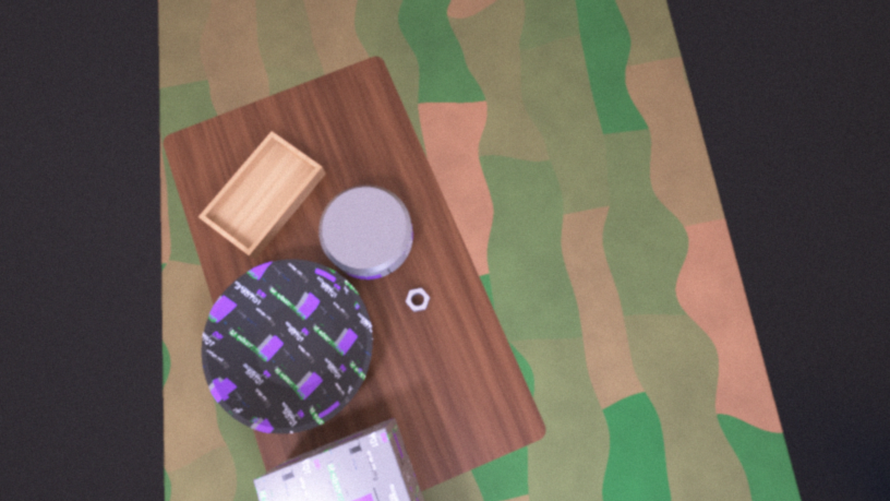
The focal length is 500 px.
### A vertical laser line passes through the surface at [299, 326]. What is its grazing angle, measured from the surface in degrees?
90

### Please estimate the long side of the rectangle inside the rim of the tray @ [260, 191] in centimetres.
10

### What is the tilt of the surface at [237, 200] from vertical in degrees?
89

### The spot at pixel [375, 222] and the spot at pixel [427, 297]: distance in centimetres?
8

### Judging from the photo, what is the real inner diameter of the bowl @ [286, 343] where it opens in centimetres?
14

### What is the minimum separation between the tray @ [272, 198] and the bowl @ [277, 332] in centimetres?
3

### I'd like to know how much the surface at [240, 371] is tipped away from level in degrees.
41

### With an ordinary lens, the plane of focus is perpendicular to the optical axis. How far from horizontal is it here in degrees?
14

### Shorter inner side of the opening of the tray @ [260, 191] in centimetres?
6

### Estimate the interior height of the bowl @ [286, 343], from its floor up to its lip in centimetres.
3

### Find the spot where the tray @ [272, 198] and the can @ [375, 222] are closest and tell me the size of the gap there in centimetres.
3

